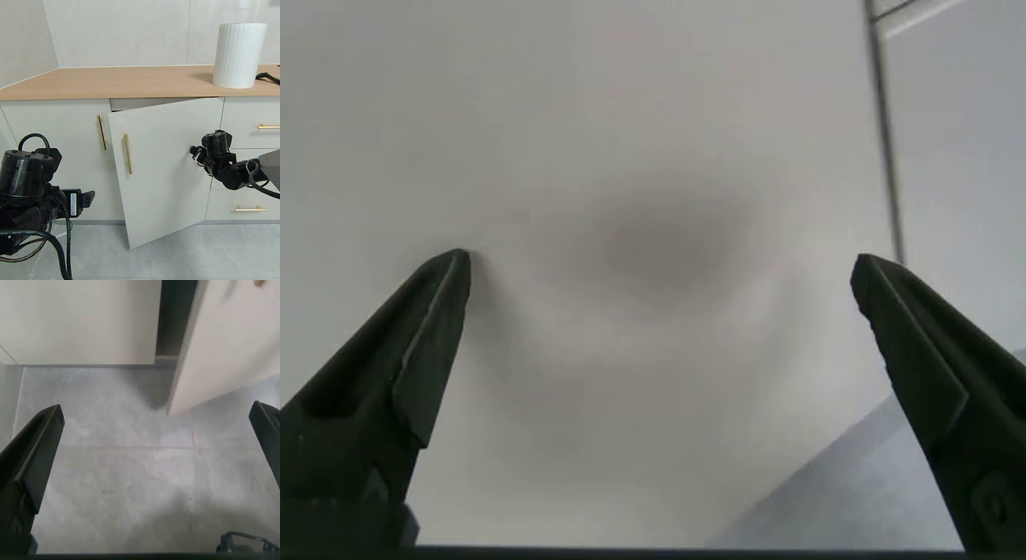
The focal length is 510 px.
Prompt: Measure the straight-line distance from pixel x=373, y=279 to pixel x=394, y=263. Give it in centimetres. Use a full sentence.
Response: The vector from pixel x=373, y=279 to pixel x=394, y=263 has a length of 0.9 cm.

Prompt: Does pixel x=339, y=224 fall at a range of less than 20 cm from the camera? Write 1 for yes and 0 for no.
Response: 1

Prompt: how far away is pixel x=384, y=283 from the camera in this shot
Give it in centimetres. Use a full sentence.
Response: In camera coordinates, pixel x=384, y=283 has a depth of 17.3 cm.

